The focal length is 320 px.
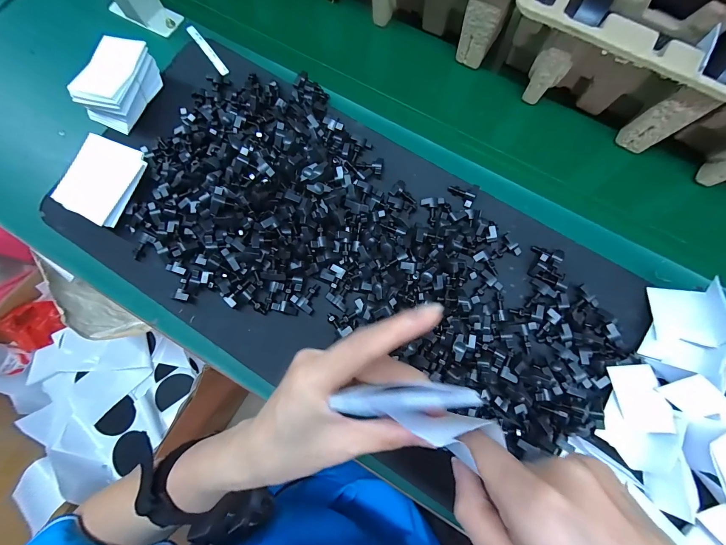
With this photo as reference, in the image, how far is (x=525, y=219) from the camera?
36.0cm

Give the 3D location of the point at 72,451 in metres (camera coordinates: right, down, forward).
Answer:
(-0.606, 0.372, 0.664)

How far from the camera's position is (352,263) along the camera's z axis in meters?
0.340

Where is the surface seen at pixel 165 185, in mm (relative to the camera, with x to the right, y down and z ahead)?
(-217, -95, 351)

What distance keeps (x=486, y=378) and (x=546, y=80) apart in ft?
1.124

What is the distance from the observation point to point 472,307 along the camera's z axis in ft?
1.068

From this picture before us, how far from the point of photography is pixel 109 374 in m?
0.746

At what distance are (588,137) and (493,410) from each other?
0.377m

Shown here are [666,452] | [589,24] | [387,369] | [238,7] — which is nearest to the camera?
[387,369]

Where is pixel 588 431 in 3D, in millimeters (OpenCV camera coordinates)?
(207, 146, 292)

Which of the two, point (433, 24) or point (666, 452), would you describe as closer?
point (666, 452)

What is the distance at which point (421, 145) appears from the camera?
15.27 inches

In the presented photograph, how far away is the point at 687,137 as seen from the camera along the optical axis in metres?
0.381

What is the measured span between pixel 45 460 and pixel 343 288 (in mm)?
764

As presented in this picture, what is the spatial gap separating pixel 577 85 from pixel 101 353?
105.5 cm

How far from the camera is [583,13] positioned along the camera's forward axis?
320 mm

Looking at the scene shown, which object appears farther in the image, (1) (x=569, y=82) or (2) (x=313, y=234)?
(1) (x=569, y=82)

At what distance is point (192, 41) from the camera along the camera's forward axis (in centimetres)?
41.2

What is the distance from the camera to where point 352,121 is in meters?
0.386

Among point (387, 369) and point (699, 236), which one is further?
point (699, 236)

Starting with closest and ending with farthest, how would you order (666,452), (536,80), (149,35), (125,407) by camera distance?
1. (666,452)
2. (536,80)
3. (149,35)
4. (125,407)

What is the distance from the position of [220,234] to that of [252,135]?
0.114 meters

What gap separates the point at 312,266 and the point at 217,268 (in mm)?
96
